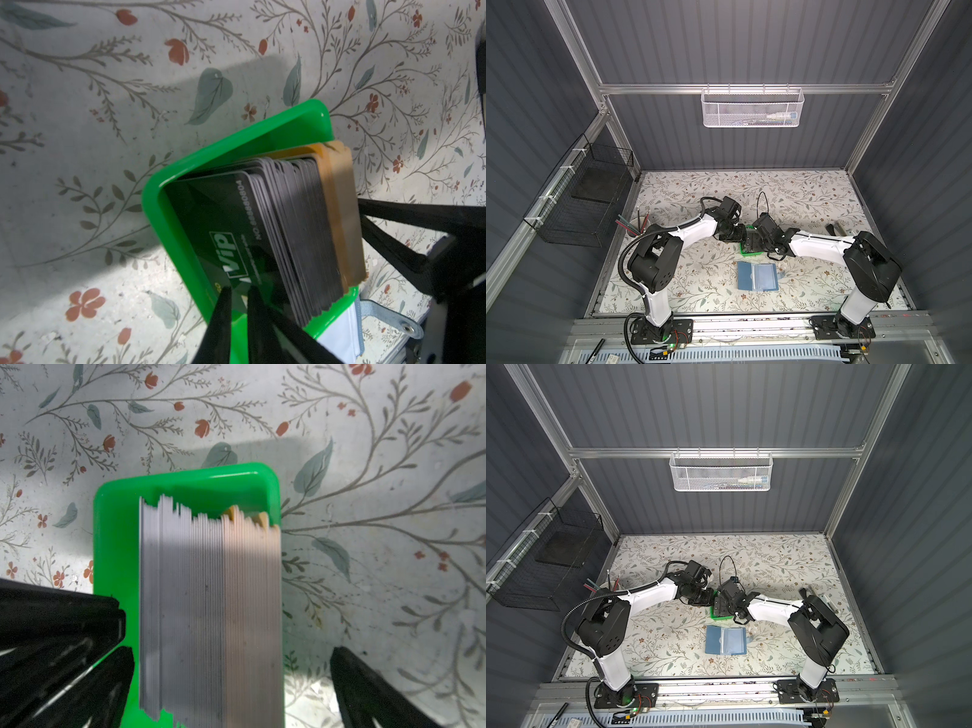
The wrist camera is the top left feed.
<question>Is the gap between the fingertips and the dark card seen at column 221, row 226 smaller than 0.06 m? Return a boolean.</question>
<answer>True</answer>
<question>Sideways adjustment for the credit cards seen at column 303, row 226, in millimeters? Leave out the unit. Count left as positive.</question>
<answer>-32</answer>
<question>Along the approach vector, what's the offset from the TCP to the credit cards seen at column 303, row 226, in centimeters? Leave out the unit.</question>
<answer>1.6</answer>
